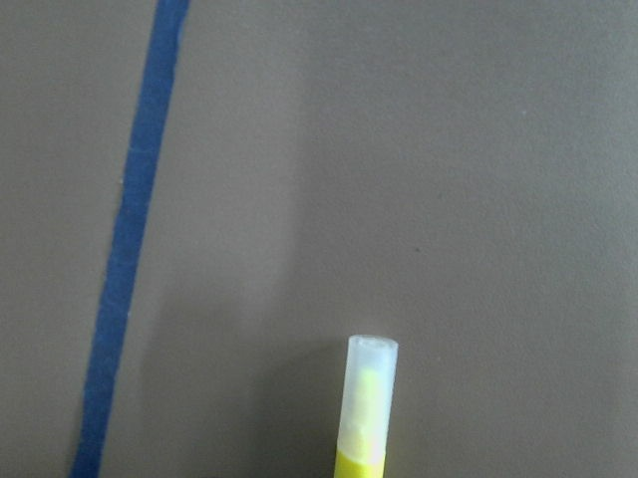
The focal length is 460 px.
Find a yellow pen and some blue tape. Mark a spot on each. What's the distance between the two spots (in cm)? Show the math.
Yellow pen: at (371, 362), depth ~ 14.4 cm
Blue tape: at (154, 100), depth ~ 14.8 cm
Gap in the image plane ~ 10.8 cm
Depth gap = 14.8 - 14.4 = 0.4 cm
Total distance = sqrt(gap in the image plane**2 + depth gap**2) = sqrt(10.8**2 + 0.4**2) = 10.8 cm
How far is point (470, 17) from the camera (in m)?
0.15
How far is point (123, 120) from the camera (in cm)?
14.8
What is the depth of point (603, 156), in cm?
15.1
